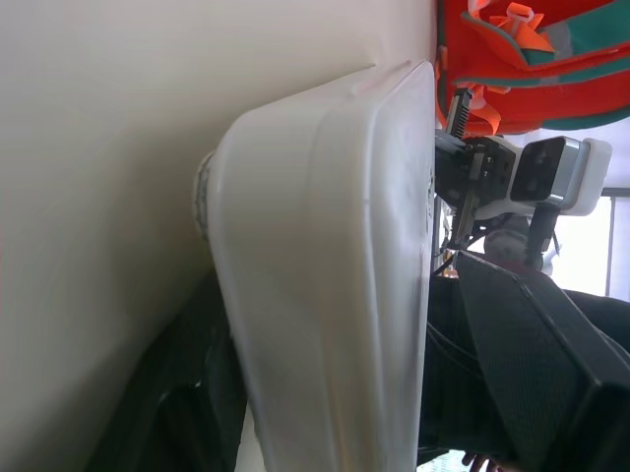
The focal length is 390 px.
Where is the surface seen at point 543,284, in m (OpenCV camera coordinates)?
(0.043, 0.009, 0.071)

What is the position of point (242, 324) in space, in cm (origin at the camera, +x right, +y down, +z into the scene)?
(-1.2, 1.4, 6.2)

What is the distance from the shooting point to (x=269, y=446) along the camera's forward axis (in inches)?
2.92

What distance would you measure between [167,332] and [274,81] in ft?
0.195

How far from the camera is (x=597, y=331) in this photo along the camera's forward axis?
0.199 ft

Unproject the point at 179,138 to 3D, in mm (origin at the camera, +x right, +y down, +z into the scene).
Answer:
(-23, -17, 66)

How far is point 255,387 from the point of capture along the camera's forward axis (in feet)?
0.221

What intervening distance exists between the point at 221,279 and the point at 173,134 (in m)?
0.026

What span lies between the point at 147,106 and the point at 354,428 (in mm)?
62

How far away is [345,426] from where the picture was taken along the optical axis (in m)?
0.064

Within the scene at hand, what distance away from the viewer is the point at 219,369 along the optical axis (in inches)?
2.47

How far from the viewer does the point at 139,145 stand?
0.198 feet

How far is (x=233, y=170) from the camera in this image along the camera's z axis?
58mm

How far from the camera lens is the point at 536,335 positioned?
0.209 feet

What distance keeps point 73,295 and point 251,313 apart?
0.026 m

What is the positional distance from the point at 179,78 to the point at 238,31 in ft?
0.065

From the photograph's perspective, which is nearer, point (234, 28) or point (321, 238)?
point (321, 238)

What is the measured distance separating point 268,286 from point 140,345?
0.086 feet

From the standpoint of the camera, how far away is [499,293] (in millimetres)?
76
